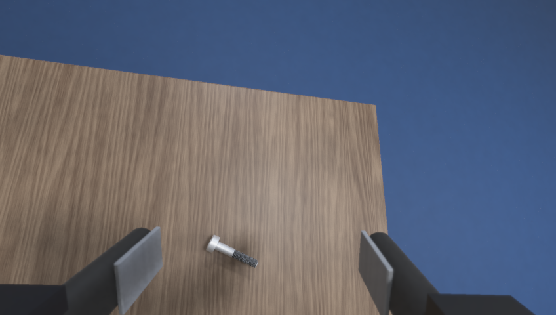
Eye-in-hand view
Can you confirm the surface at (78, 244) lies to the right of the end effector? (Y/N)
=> N
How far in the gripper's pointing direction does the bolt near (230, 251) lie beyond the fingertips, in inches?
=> About 4.1 inches.
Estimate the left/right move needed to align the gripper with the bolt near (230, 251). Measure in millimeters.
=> For the bolt near (230, 251): 37 millimeters left.
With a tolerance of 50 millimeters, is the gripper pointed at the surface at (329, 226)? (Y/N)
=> N
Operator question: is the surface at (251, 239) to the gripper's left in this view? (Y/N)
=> Y
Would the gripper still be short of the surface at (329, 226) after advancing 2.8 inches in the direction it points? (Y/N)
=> Y
